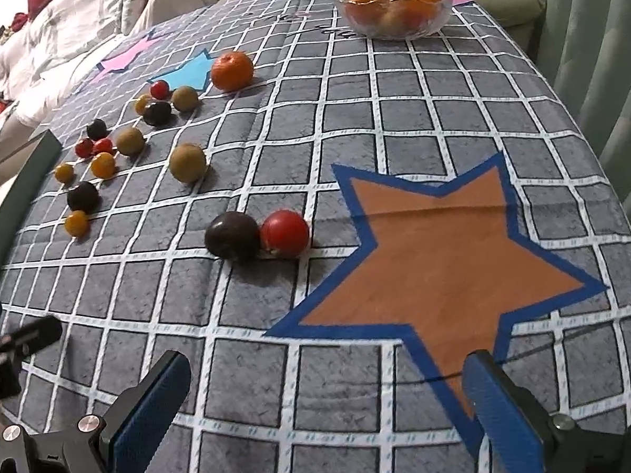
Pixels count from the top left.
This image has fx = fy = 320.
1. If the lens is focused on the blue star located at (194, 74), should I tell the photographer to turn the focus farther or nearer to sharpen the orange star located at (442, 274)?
nearer
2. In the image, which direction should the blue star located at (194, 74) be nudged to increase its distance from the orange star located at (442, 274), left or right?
left
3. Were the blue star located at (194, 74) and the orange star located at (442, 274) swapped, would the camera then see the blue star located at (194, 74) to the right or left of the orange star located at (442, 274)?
right
